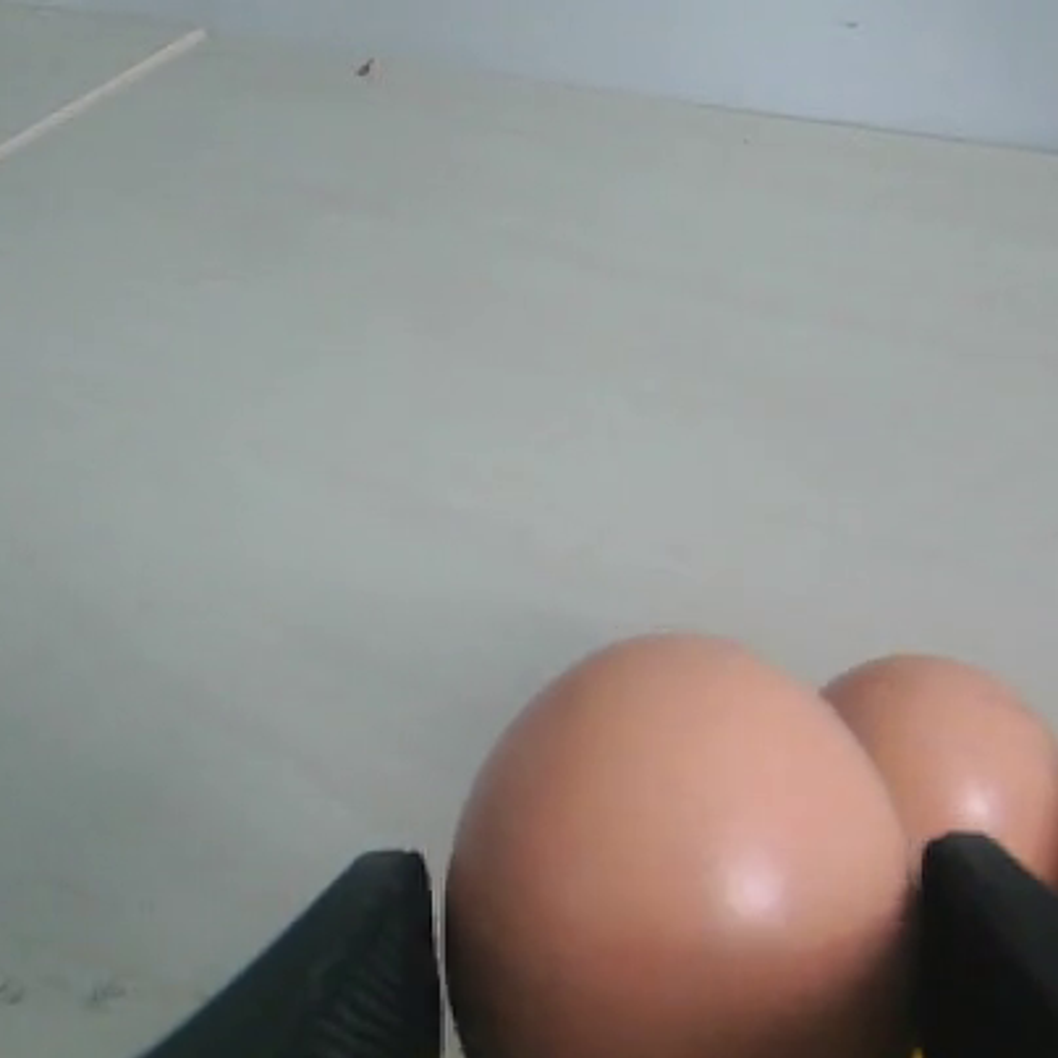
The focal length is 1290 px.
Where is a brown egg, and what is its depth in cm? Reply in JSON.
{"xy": [679, 889], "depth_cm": 10.0}
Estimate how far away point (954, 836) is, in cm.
11.5
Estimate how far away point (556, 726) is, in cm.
11.1
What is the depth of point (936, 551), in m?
0.29
